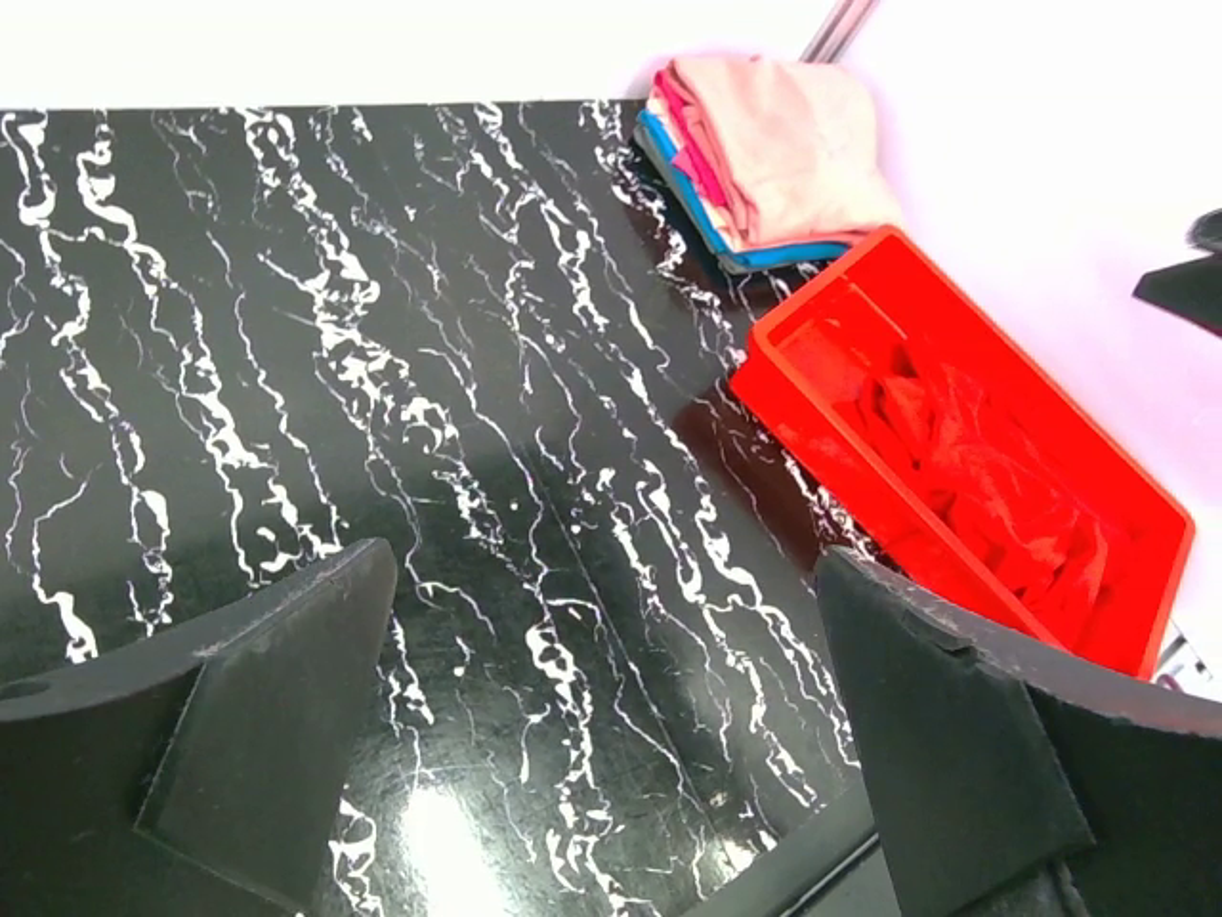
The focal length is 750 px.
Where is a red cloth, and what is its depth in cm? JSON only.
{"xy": [957, 447], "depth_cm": 69.1}
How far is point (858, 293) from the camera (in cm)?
81.7
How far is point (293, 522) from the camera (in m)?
0.478
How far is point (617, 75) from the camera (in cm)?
79.9
